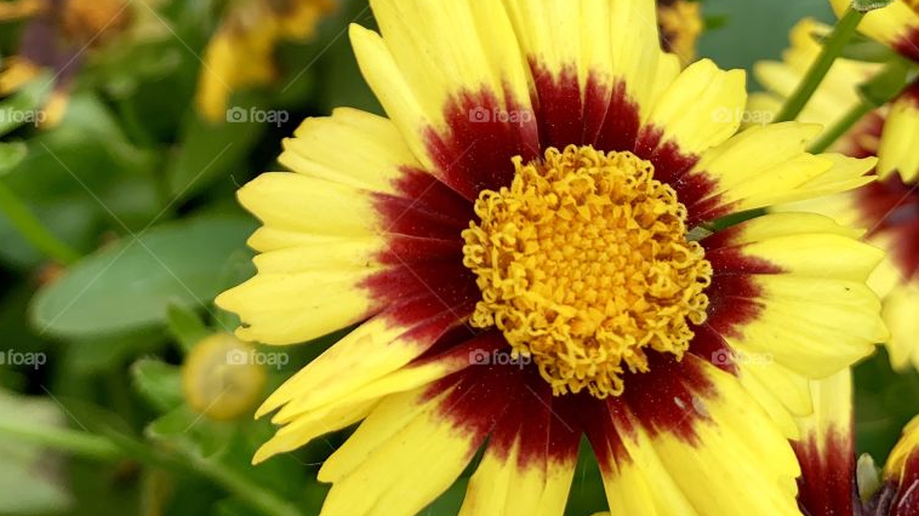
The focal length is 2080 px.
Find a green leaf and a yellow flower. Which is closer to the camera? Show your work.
Green leaf: pixel (144, 277), depth: about 19.5 cm
Yellow flower: pixel (537, 265), depth: about 14.6 cm
Compare the depths: 14.6 < 19.5
Closer to the camera: yellow flower
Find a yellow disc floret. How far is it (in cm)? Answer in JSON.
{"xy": [586, 268], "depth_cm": 14.6}
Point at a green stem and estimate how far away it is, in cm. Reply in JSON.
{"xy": [820, 66], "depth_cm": 15.5}
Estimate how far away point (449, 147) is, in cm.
14.9
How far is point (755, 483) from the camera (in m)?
0.139
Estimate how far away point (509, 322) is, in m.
0.145
